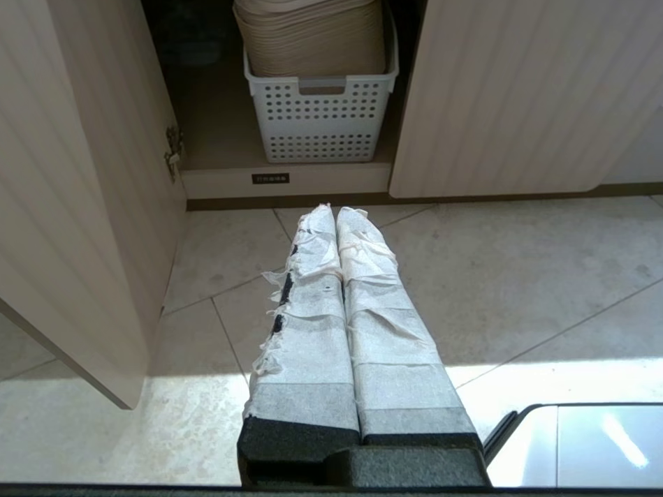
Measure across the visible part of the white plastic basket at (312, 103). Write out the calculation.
Real size ≈ 23.9 cm
Endpoints: (257, 112), (392, 90)
Size in the image = √((392 − 257)² + (112 − 90)²) = 137 px
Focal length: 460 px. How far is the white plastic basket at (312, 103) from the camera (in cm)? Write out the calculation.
Depth = focal length × real size ÷ size in the image = 460 × 23.9 ÷ 137 = 80.2 cm
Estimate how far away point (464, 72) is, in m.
0.669
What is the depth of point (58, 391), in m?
0.745
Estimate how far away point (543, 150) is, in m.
0.801
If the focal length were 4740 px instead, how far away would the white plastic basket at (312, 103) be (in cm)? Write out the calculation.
Depth = focal length × real size ÷ size in the image = 4740 × 23.9 ÷ 137 = 826.9 cm
